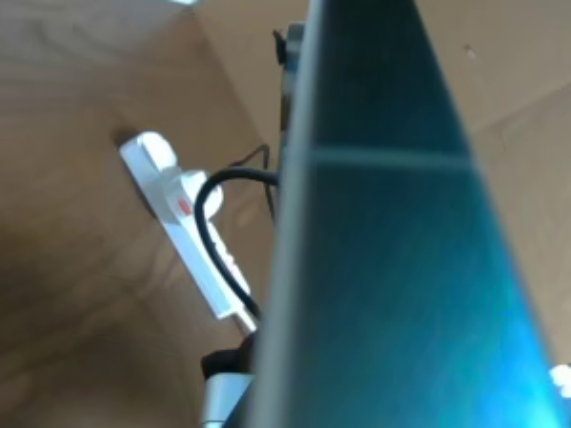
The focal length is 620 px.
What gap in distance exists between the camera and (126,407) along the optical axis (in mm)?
480

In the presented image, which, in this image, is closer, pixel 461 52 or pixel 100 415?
pixel 100 415

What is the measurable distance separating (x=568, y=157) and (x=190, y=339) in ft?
2.089

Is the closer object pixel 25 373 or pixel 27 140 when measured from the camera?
pixel 25 373

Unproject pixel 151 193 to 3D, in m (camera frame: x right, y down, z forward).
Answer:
(-0.134, -0.021, 0.634)

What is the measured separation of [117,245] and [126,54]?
296 mm

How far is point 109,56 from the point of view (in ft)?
2.338

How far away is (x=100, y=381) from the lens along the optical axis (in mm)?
468

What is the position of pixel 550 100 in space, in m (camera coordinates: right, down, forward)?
(0.396, -0.169, 0.896)

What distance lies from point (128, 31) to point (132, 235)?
325 millimetres

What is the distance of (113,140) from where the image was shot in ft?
2.092

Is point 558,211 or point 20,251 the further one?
point 558,211

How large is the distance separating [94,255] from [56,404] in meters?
0.141

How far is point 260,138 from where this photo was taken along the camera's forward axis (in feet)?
3.466

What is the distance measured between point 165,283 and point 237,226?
22.0 cm

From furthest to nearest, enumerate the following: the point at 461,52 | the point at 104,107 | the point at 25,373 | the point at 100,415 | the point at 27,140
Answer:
the point at 461,52
the point at 104,107
the point at 27,140
the point at 100,415
the point at 25,373

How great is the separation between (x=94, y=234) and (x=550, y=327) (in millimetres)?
759

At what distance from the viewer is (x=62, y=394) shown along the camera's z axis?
1.414 ft

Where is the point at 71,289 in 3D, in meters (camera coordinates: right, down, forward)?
(-0.163, 0.057, 0.485)

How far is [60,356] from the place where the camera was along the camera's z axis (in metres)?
0.446

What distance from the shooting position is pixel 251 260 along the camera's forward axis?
79.8 centimetres

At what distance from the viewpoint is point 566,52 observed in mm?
871

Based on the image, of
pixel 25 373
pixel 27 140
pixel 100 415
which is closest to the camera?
pixel 25 373
